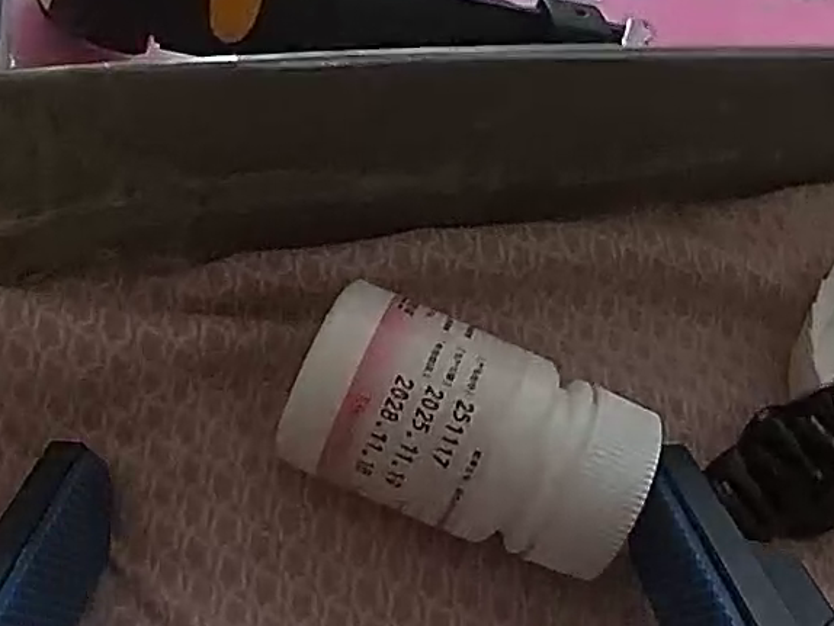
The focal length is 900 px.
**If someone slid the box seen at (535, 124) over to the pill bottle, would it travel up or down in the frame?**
down

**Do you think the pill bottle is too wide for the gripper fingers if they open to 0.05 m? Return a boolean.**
false

